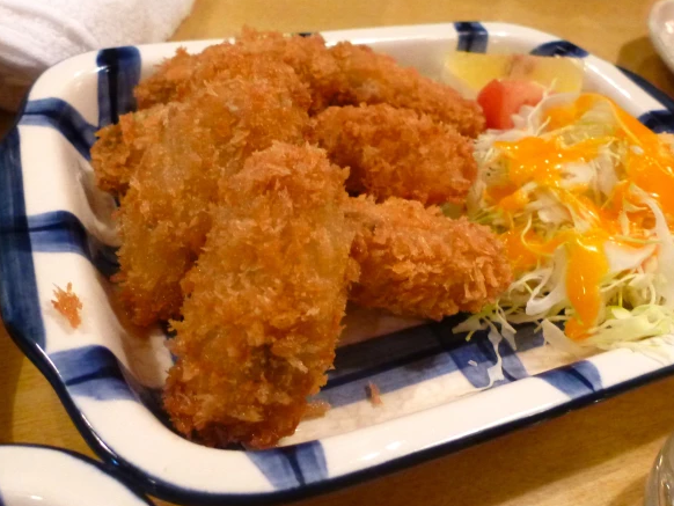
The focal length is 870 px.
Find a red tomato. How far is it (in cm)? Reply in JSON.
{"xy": [507, 100], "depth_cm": 28.0}
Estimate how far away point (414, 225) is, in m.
0.225
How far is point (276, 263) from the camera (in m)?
0.189
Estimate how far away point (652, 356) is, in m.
0.204
